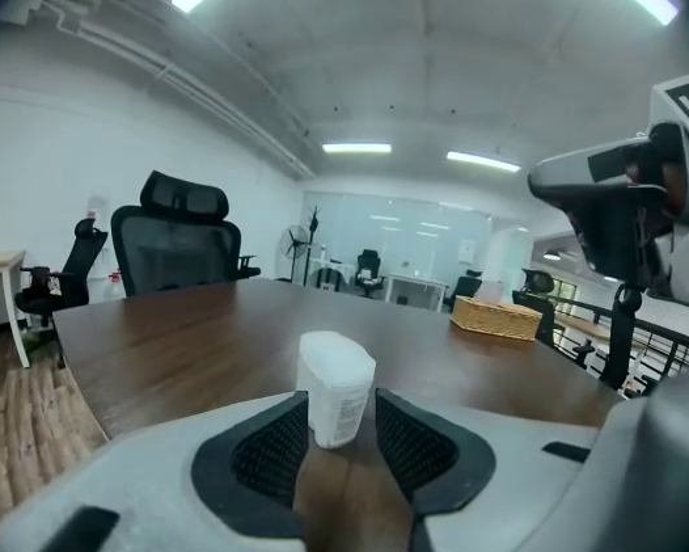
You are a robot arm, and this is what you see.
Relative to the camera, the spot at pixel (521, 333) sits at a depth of 52 centimetres.
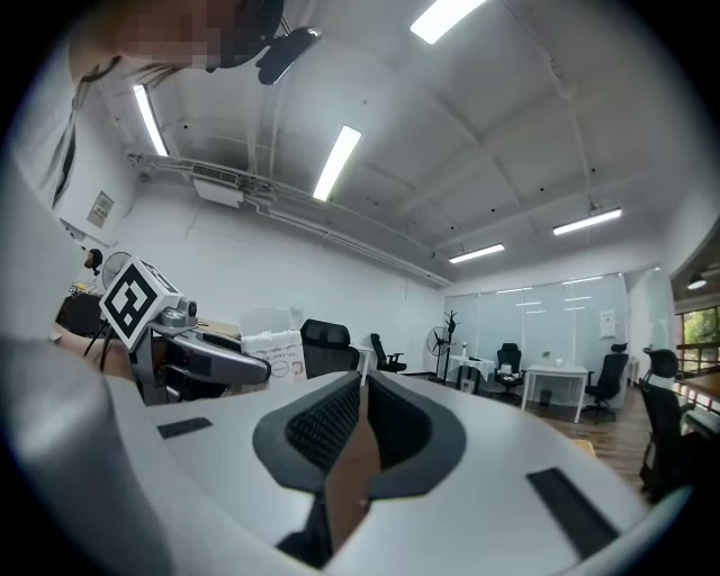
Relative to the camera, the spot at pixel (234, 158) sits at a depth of 208 centimetres.
